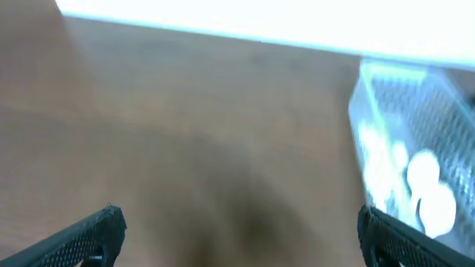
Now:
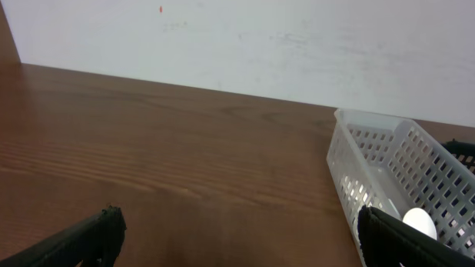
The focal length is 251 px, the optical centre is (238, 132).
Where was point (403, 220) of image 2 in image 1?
[409, 166]
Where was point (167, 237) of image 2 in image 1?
[206, 170]
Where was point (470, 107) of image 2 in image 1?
out of view
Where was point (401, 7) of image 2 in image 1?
out of view
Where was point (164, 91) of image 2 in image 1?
[195, 36]
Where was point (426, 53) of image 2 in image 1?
out of view
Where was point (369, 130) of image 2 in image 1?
[392, 82]
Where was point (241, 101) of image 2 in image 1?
[269, 47]
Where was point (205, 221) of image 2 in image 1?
[236, 160]
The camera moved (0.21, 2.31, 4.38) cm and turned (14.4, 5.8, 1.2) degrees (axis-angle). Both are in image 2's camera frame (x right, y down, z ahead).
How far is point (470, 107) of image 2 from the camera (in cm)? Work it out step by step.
In image 1: out of view, so can't triangulate
Estimated depth: about 61.2 cm
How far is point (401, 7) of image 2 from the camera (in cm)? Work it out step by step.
In image 1: out of view, so can't triangulate
Estimated depth: about 50.1 cm
